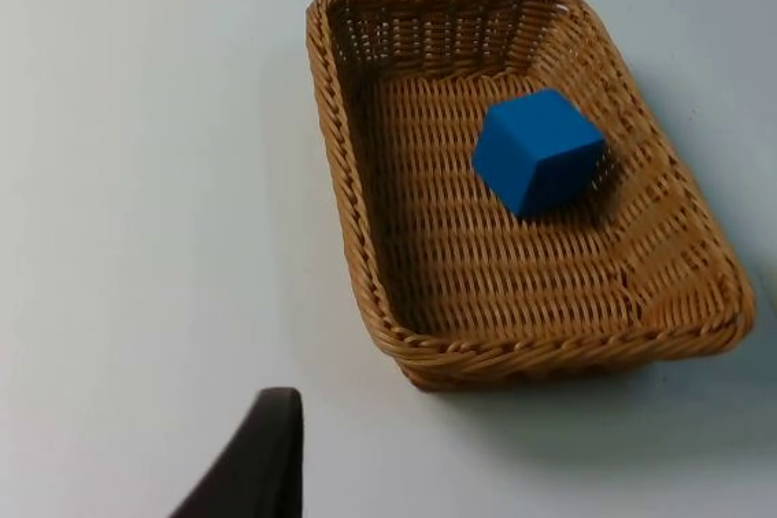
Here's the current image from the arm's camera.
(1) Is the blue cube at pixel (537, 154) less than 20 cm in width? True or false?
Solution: True
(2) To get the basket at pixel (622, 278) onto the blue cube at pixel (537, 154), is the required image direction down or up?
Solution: up
